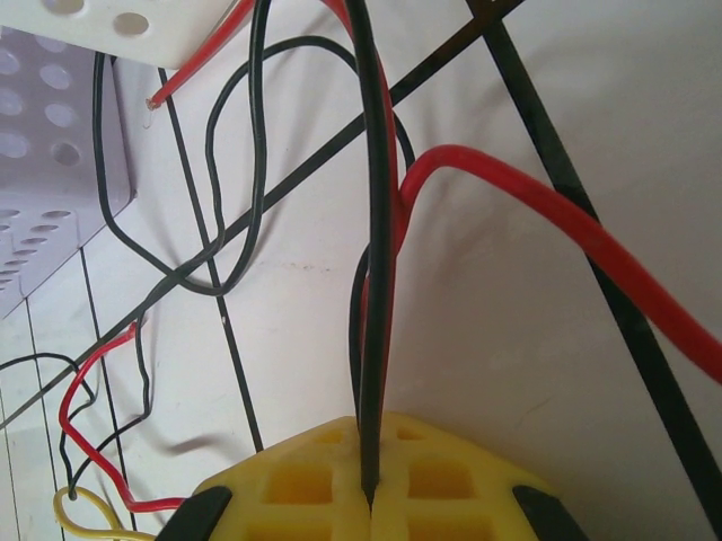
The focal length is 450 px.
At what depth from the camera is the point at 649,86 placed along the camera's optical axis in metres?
0.063

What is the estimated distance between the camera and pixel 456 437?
0.077 metres

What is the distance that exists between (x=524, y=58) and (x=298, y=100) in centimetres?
5.6

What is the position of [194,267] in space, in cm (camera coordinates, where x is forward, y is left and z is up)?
(14.4, 5.4, 0.2)

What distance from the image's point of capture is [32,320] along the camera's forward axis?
0.265m

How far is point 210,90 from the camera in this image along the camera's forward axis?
135 mm

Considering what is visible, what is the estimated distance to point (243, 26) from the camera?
123mm

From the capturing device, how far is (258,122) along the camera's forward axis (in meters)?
0.115

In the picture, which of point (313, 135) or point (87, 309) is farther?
point (87, 309)

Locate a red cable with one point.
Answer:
(542, 203)

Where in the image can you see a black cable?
(378, 248)

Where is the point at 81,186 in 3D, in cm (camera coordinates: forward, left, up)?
(15.2, 9.6, 3.1)

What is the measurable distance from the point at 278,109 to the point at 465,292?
0.069 meters

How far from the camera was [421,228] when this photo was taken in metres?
0.088

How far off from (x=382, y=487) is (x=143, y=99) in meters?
0.160

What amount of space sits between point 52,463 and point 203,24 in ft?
0.829

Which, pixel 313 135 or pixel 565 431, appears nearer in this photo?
pixel 565 431

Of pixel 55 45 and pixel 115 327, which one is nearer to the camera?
pixel 55 45

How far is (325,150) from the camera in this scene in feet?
0.343
